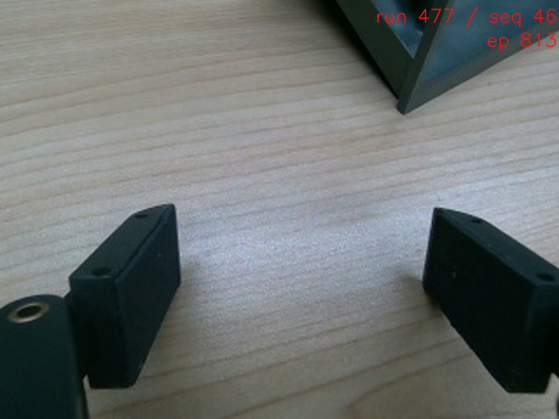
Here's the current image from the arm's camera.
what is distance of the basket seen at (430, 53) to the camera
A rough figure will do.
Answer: 0.12 m
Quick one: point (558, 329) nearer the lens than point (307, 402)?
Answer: Yes
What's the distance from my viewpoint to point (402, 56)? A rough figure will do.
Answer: 0.13 m
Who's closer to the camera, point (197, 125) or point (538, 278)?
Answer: Point (538, 278)
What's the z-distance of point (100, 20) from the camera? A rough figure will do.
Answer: 0.16 m
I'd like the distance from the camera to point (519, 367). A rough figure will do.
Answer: 0.07 m
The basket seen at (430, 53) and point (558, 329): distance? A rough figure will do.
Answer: 0.08 m
